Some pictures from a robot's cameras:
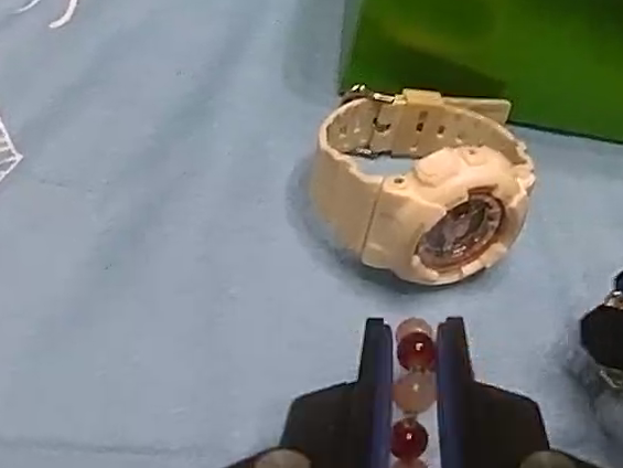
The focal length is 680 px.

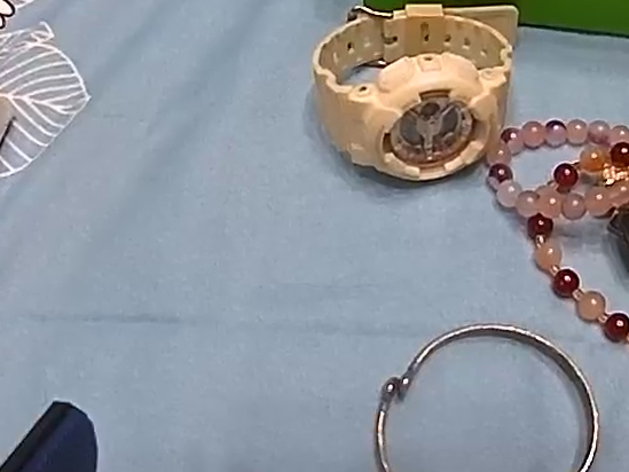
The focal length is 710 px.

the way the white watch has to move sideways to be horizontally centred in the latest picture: left.
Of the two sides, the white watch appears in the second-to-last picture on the right.
